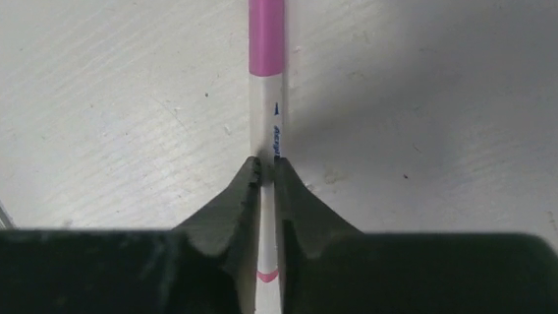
What is the projected distance from the fingertips to the pink cap at (x=266, y=32) along the approach direction, in m? Roughly is fine. Answer in JSON. -> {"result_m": 0.03}
Is the pink cap at (x=266, y=32) on the gripper's line, within 0.03 m? Answer in JSON. -> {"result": false}
